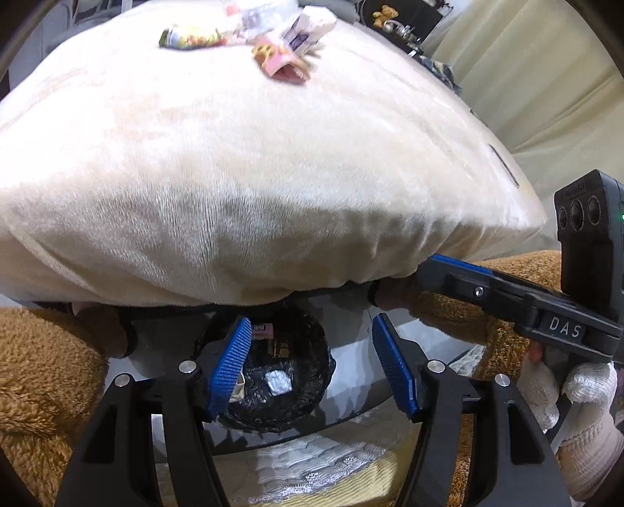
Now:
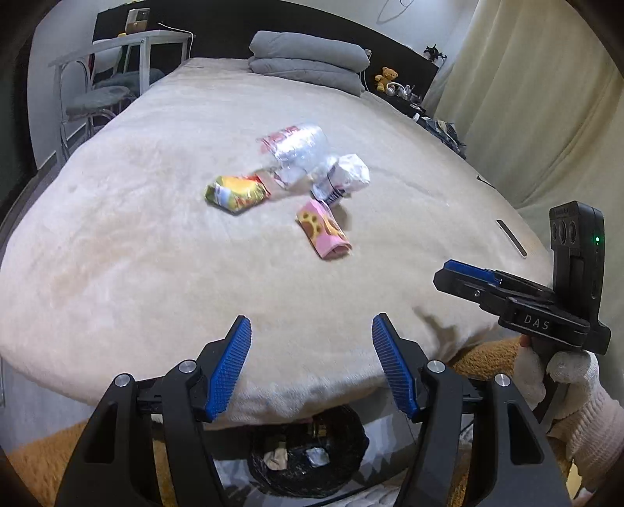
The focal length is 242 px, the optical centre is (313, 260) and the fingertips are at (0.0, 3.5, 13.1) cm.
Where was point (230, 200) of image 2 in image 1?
[181, 39]
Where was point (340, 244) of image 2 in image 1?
[291, 63]
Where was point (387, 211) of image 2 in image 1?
[361, 77]
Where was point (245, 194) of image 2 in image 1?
[198, 36]
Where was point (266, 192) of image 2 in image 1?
[222, 37]
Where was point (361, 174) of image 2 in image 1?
[326, 18]
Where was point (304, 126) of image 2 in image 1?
out of view
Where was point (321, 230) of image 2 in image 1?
[274, 53]
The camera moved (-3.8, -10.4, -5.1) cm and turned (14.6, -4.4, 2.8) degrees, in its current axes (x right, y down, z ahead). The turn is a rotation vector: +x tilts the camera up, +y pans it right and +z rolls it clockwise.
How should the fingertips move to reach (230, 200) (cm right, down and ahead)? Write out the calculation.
Match in image 1: (181, 39)
Lens distortion: too large to triangulate
Depth ≈ 23.5 cm
Right of the camera ≈ -8.6 cm
Down from the camera ≈ -6.3 cm
Offset = (right, down, depth) − fingertips = (-8.6, -6.3, 23.5) − (0.0, 3.5, 13.1) = (-8.6, -9.8, 10.4) cm
Between the fingers? no
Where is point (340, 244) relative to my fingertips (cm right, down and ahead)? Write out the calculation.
Match in image 1: (291, 63)
Lens distortion: too large to triangulate
Depth ≈ 23.8 cm
Right of the camera = (x − centre x) × depth ÷ focal length = (340 − 313) × 23.8 ÷ 242 = 2.7 cm
Down from the camera = (y − centre y) × depth ÷ focal length = (244 − 260) × 23.8 ÷ 242 = -1.6 cm
Offset = (right, down, depth) − fingertips = (2.7, -1.6, 23.8) − (0.0, 3.5, 13.1) = (2.7, -5.1, 10.7) cm
Between the fingers? no
